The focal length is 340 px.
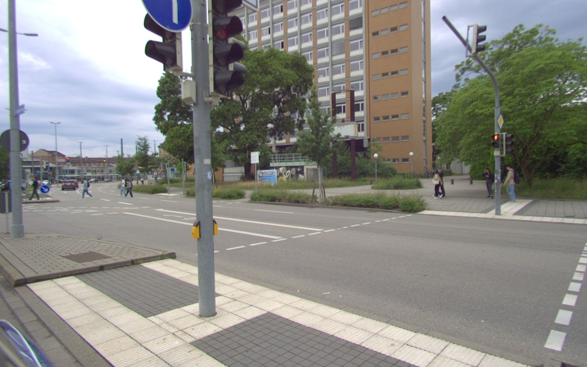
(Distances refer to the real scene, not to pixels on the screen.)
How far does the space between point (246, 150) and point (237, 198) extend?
614 inches

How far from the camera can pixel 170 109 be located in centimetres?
4379

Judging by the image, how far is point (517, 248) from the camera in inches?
298

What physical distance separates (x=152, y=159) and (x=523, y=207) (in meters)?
39.4

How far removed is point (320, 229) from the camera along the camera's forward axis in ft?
36.4

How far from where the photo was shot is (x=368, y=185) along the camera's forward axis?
3710 cm

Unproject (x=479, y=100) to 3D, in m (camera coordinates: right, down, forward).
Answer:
(10.51, -4.56, 18.98)

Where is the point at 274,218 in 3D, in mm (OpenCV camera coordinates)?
(-809, 1442, 14511)

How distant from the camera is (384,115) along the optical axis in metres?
58.4

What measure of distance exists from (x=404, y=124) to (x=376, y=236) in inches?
2007

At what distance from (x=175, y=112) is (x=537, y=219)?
41.0 m

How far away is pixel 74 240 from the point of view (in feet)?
28.8

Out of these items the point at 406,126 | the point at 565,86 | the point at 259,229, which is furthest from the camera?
the point at 406,126

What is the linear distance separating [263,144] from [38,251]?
3576 centimetres

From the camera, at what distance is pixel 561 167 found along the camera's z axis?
25.8 m

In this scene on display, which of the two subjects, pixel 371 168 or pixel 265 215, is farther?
pixel 371 168

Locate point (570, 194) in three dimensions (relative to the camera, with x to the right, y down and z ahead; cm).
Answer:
(1425, 56, 1734)

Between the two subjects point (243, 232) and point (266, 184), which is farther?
point (266, 184)

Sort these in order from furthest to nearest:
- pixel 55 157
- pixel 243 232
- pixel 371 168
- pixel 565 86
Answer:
pixel 55 157 → pixel 371 168 → pixel 565 86 → pixel 243 232

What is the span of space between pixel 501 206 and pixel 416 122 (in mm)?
45432

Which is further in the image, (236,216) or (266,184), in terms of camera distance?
(266,184)

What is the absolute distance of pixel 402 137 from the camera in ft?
187

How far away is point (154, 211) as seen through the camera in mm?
19167
